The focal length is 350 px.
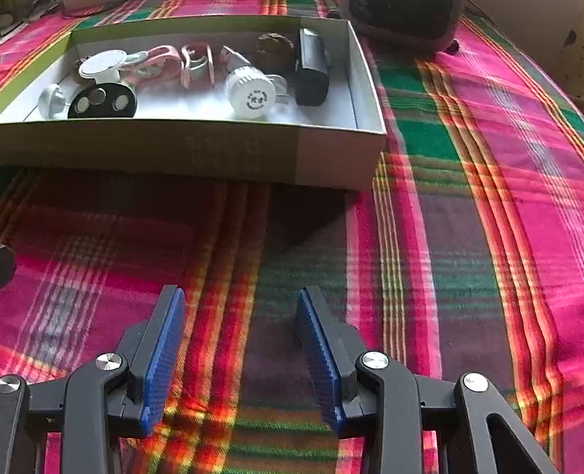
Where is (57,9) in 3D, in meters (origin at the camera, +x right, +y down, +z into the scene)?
(-0.387, -0.388, 0.394)

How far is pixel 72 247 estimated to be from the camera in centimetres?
13.8

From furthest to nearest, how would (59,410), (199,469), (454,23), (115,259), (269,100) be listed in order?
(454,23) > (269,100) > (115,259) > (199,469) > (59,410)

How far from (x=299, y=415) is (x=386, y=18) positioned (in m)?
0.308

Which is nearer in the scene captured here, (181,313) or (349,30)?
(181,313)

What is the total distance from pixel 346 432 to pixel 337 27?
0.254 metres

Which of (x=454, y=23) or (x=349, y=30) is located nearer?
(x=349, y=30)

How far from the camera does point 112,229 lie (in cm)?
14.6

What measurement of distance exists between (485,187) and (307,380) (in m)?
0.147

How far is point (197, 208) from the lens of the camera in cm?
15.7

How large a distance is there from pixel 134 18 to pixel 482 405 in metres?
0.445

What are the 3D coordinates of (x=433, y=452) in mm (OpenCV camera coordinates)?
(54, 78, 101)

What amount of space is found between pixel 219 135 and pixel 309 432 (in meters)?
0.122

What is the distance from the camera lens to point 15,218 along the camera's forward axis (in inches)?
5.67

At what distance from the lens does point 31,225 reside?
0.143m

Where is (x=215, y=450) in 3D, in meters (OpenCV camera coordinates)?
(-0.022, 0.072, 0.098)

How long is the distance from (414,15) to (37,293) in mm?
340

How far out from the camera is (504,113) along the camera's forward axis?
0.759ft

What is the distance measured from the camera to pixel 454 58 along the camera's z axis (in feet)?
0.934

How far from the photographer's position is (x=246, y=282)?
0.137 meters

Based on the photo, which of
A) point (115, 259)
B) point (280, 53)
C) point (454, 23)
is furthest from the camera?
point (454, 23)

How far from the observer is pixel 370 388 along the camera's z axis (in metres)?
0.078

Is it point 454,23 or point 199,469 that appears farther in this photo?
point 454,23
